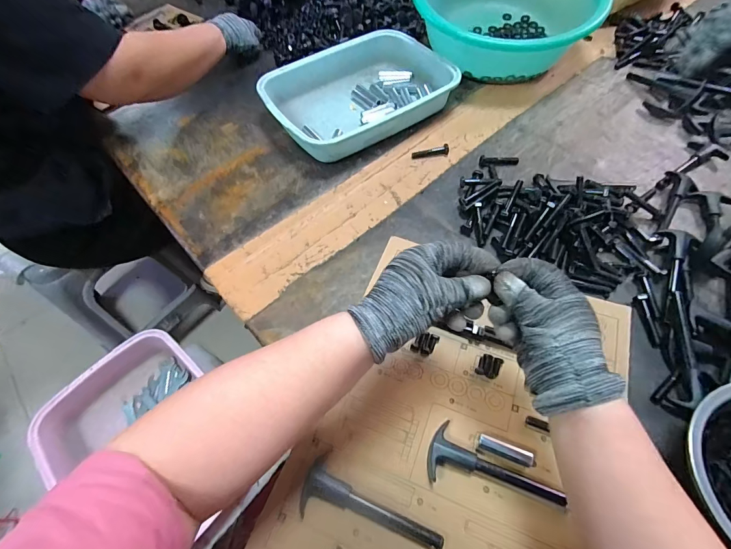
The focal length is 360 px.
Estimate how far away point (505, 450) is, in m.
0.339
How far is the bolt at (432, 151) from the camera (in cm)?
59.3
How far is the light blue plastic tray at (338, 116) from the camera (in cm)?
65.0
